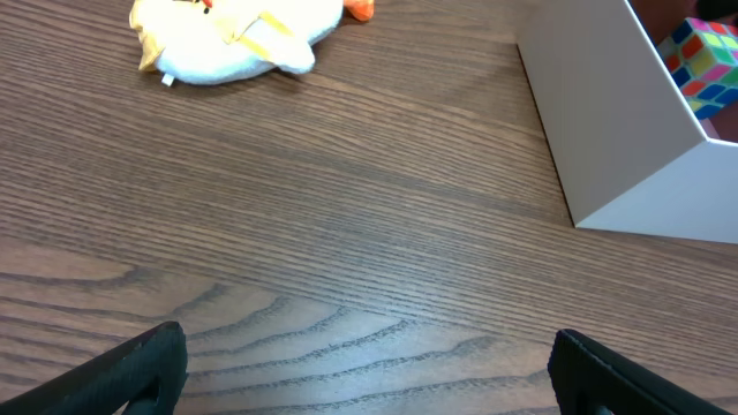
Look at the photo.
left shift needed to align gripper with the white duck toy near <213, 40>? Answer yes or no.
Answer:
Yes.
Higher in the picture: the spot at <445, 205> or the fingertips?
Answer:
The spot at <445, 205>.
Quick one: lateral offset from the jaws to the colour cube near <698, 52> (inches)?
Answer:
10 inches to the right.
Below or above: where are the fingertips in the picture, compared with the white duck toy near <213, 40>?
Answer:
Below.
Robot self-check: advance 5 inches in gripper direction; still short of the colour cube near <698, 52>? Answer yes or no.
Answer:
Yes.
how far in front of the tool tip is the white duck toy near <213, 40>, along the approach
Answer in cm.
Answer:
16 centimeters.
